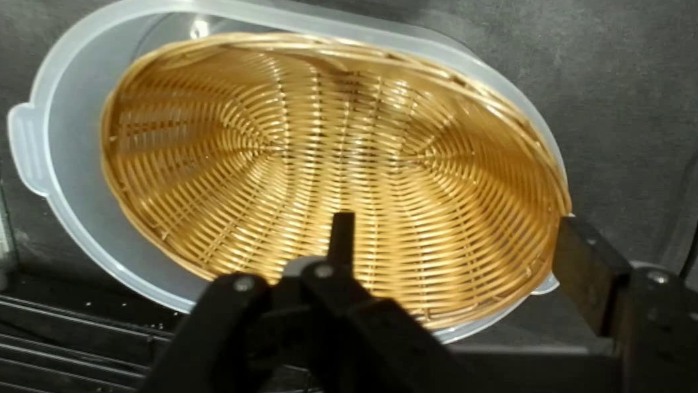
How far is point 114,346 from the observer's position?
1.211 ft

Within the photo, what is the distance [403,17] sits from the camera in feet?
0.854

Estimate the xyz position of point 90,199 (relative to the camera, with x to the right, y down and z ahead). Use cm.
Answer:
(-14.2, 0.2, 27.7)

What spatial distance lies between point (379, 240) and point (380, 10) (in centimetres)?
12.8

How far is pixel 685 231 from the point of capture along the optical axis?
294 mm

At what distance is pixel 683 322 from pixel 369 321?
0.204 ft

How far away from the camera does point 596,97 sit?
26.2 centimetres

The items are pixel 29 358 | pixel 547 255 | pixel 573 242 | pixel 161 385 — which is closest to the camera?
pixel 161 385

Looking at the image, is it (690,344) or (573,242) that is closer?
(690,344)

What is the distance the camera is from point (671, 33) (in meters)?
0.240

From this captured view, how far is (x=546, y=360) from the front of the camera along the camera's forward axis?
0.305 feet

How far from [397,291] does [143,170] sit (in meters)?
0.144

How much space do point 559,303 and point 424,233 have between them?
0.137 metres

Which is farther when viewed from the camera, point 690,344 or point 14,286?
point 14,286

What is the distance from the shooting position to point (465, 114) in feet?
0.854

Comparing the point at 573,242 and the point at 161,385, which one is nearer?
the point at 161,385

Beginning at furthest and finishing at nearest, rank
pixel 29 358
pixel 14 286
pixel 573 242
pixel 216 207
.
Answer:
pixel 29 358 → pixel 14 286 → pixel 216 207 → pixel 573 242

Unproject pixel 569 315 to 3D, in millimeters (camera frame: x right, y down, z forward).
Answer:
(160, 87, 349)

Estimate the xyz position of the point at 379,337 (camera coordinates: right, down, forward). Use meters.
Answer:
(0.006, 0.026, 0.090)

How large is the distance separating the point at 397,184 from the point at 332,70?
7.8 cm

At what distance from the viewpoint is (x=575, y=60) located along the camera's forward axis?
25.5 centimetres

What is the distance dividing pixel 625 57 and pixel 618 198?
86mm

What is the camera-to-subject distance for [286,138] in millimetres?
291
